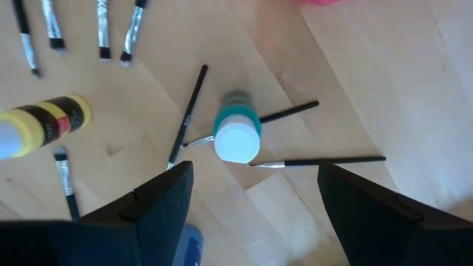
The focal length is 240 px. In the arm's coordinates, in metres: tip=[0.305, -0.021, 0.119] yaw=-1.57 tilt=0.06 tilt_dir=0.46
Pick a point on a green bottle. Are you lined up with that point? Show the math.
Green bottle: pixel (236, 136)
Spot straight below the gripper: (254, 144)
Gap right in the image ~ -0.011 m
Gap up in the image ~ 0.005 m
Image right, in the arm's axes = (cos(yaw), sin(yaw)) = (cos(-1.57), sin(-1.57)) = (0.001, -1.000)
Image up, in the arm's axes = (-sin(yaw), cos(yaw)) = (1.000, 0.001)
Move = gap right * image right + gap up * image up = -0.011 * (0.001, -1.000) + 0.005 * (1.000, 0.001) = (0.005, 0.011) m
Goal = tip + move = (0.305, -0.021) + (0.005, 0.011) = (0.310, -0.010) m
Distance to move = sqrt(0.005**2 + 0.011**2) = 0.012 m
Lined up (within 0.02 m)? 0.012 < 0.02, so yes
